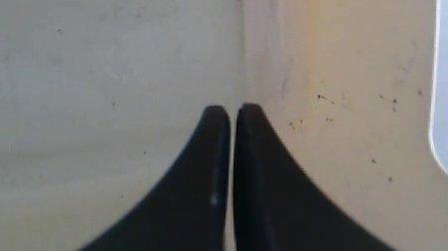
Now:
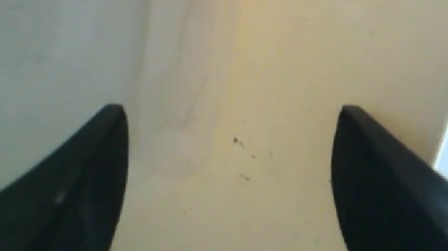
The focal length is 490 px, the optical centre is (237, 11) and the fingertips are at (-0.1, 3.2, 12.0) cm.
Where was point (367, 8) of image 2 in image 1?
out of view
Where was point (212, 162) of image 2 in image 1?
[305, 118]
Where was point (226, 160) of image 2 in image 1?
[315, 112]
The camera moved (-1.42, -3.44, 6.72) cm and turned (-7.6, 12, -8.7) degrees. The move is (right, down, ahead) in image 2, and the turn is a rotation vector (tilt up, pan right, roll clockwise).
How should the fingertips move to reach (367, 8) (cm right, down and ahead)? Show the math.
Same point in image 1: out of view, so can't triangulate
Depth ≈ 12.3 cm
Right of the camera = (x - centre x) · depth / focal length = (367 - 237) · 12.3 / 490 = 3.3 cm
Down from the camera = (y - centre y) · depth / focal length = (8 - 11) · 12.3 / 490 = -0.1 cm
Offset = (right, down, depth) - fingertips = (3.3, -0.1, 12.3) - (-0.1, 3.2, 12.0) = (3.4, -3.3, 0.3) cm
Is that point where the fingertips would close? no
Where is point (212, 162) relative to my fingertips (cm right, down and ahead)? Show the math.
Same point in image 1: (305, 118)
Lens distortion: small
Corrected for the turn = (305, 118) rotated by (7.6, -12, 8.7) degrees = (190, 52)
Disparity in y = 52 - 162 = -110 px
Pixels from centre = 52 - 11 = 41 px
Depth = (focal length · move down - pixels from centre · move ahead) / disparity = (490 · (-3.44) - 41 · 6.72) / (-110) = (-1685.6 - 275.52) / (-110) = -1961.12 / (-110) = 17.8 cm
Right of the camera = (x - centre x) · depth / focal length = (212 - 237) · 17.8 / 490 = -0.9 cm
Down from the camera = (y - centre y) · depth / focal length = (162 - 11) · 17.8 / 490 = 5.5 cm
Offset = (right, down, depth) - fingertips = (-0.9, 5.5, 17.8) - (-0.1, 3.2, 12.0) = (-0.8, 2.3, 5.8) cm
Is that point where the fingertips would close? no
